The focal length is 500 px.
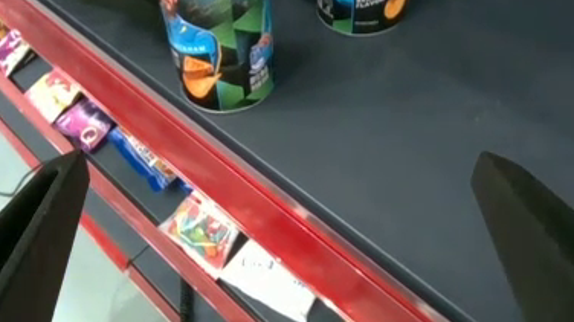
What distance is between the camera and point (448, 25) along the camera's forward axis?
361 millimetres

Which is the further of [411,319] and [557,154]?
[557,154]

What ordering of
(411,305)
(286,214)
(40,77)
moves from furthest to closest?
(40,77), (286,214), (411,305)

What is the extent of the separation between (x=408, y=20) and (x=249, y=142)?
0.488ft

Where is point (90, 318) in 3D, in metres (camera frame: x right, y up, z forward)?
(-0.480, -0.384, 1.167)

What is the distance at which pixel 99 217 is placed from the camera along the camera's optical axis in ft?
3.943

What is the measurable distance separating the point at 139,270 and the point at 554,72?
984 millimetres

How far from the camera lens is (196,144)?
31.4 cm

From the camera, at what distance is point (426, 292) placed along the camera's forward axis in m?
0.250

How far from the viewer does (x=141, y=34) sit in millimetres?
382

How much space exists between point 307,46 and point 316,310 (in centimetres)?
41.9

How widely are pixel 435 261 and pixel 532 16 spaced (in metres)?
0.206

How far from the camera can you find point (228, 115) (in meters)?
0.317

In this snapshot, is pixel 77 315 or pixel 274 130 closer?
pixel 274 130

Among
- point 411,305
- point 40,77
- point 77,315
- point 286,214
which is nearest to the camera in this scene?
point 411,305

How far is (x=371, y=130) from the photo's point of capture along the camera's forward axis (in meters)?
0.308

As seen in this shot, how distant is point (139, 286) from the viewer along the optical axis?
43.84 inches

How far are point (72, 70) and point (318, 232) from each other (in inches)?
10.15

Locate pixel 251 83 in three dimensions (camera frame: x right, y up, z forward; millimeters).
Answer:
(-23, 46, 302)

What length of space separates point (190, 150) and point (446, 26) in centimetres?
19.4

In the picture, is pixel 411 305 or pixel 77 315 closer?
pixel 411 305

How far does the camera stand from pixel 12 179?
144.9cm

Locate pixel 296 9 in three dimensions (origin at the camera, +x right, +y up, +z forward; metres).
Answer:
(0.006, 0.110, 0.376)
